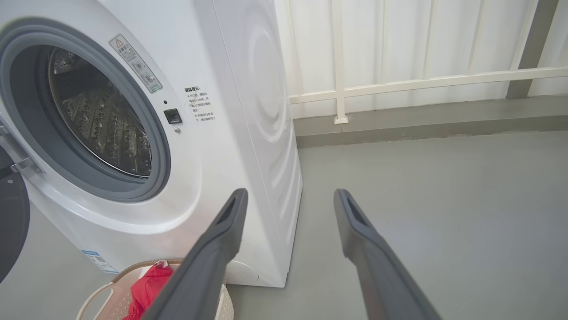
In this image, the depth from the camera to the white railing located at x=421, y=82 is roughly 0.937 meters.
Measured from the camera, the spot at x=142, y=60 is 0.280 meters away.
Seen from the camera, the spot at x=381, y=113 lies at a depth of 1.083 meters.
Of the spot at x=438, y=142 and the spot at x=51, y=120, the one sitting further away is the spot at x=438, y=142.
